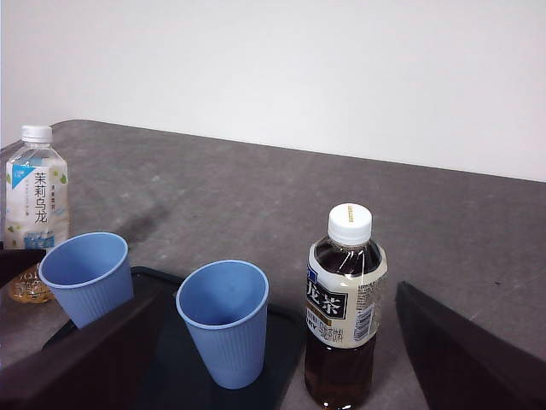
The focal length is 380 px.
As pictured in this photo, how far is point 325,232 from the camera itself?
582 millimetres

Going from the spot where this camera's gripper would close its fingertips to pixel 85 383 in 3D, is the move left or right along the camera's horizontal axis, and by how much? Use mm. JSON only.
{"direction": "left", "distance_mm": 42}

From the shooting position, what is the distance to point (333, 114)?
743mm

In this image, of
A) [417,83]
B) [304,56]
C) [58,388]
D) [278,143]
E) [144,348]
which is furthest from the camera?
[278,143]

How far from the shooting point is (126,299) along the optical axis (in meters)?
0.412

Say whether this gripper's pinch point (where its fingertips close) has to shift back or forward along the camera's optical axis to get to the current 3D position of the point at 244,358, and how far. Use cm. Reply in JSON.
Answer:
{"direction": "forward", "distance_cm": 22.8}

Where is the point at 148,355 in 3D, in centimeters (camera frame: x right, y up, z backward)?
(-3.8, -4.4, -11.1)

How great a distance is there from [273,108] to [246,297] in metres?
0.487

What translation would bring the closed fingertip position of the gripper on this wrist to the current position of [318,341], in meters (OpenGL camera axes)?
(0.031, -0.084, -0.195)

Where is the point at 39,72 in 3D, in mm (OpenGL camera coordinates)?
(-583, 320, -936)

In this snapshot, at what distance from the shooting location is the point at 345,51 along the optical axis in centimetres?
67.2

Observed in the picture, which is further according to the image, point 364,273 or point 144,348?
point 364,273

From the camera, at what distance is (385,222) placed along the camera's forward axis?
0.598 meters

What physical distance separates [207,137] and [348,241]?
2.185ft

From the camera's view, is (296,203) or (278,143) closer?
(296,203)

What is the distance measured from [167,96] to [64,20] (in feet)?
0.886

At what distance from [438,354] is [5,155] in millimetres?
982

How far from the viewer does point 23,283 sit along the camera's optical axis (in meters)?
0.442

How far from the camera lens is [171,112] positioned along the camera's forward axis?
875 mm

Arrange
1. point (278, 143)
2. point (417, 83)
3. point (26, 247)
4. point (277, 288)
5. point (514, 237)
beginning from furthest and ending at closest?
point (278, 143), point (417, 83), point (514, 237), point (277, 288), point (26, 247)

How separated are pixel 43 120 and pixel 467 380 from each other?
3.873 ft

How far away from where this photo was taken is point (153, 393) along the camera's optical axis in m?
0.382

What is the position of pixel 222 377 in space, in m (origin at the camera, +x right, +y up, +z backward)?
(-0.055, -0.165, -0.368)

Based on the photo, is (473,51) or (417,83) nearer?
(473,51)

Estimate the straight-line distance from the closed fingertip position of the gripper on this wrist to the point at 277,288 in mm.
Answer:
380

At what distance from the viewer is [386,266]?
28.4cm

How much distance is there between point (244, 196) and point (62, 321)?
327mm
